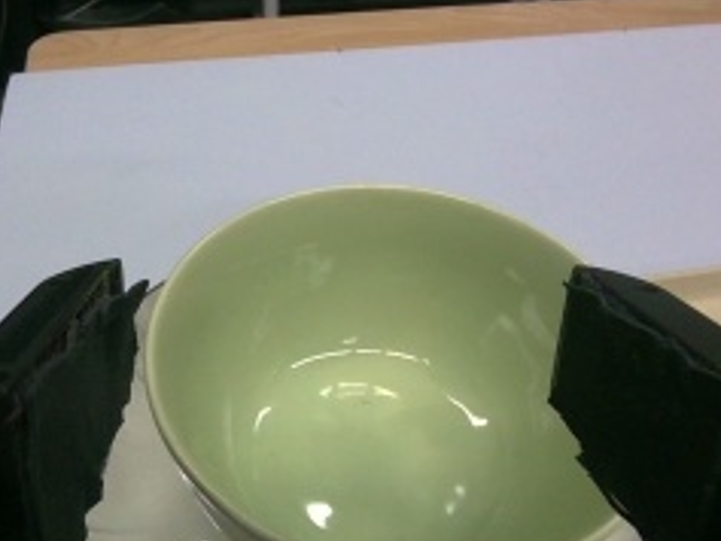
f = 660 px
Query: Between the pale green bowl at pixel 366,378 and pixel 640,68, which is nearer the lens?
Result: The pale green bowl at pixel 366,378, by the look of it.
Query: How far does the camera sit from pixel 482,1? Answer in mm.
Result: Around 1935 millimetres.
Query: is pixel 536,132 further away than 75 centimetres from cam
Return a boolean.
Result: false
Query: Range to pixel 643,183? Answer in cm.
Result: The camera is 34.2 centimetres from pixel 643,183.
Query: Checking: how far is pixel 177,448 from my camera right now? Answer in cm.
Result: Around 13.3 centimetres.
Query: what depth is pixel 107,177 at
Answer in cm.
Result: I'd estimate 30.8 centimetres.
